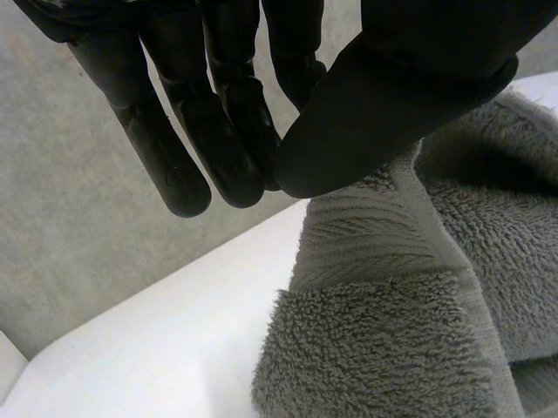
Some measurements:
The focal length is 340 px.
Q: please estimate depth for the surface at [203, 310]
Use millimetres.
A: 514 millimetres
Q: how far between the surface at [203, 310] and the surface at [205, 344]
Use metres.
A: 0.08 metres
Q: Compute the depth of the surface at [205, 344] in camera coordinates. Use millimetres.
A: 446 millimetres
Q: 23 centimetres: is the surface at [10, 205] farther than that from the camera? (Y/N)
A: Y
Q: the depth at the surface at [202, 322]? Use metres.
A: 0.49 metres
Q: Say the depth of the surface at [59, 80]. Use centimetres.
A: 54 centimetres
